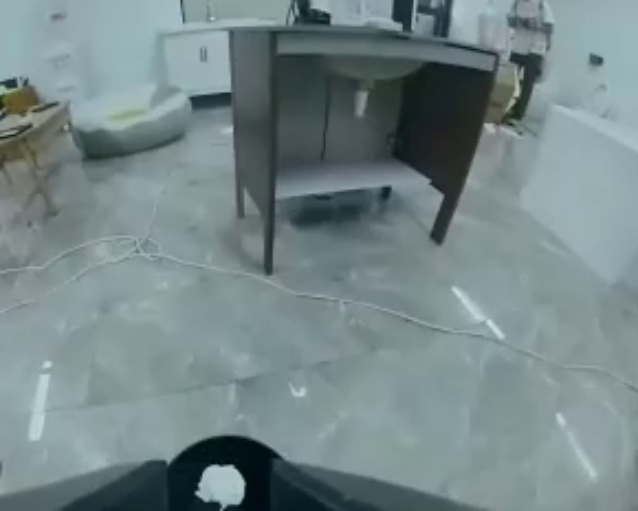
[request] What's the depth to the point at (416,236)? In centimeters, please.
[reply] 143.2 centimeters
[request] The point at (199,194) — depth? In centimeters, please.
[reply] 153.8 centimeters
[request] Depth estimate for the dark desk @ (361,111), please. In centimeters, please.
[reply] 111.8 centimeters
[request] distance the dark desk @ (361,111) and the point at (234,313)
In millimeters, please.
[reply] 783 millimeters
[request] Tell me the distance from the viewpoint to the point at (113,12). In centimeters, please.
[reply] 239.7 centimeters
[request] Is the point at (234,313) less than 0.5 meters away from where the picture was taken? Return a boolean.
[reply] false
